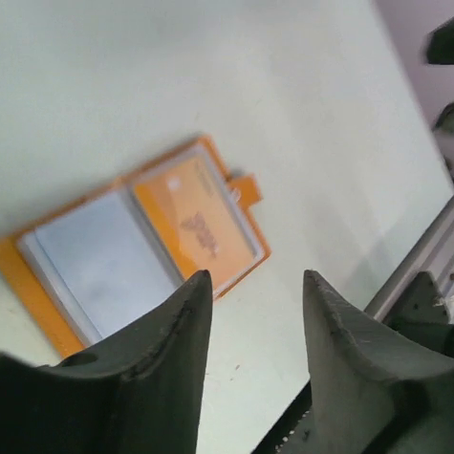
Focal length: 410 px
If we only count the gripper's forward direction, how far is the orange credit card near x=204, y=231 from the fingertips? Tell me briefly. -> Around 10 cm to go.
does the gripper need to shift right to line up with the orange credit card near x=204, y=231 -> No
